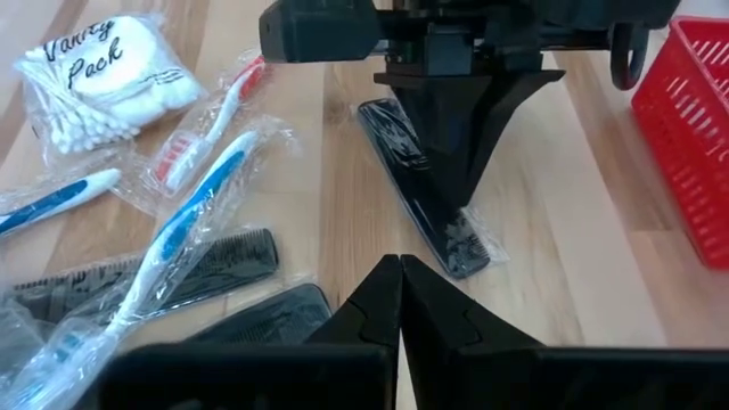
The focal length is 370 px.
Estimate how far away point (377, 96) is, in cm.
24.8
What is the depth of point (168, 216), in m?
0.195
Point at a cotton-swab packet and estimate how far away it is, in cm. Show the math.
Pixel: (98, 79)
Edges: (29, 113), (175, 55)
Apparent size = √((175 − 29)² + (113 − 55)²) = 157 px
True size ≈ 9.5 cm
Distance from the camera = focal length × true size / apparent size = 370 × 9.5 / 157 = 22.4 cm
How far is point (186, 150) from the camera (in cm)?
20.2
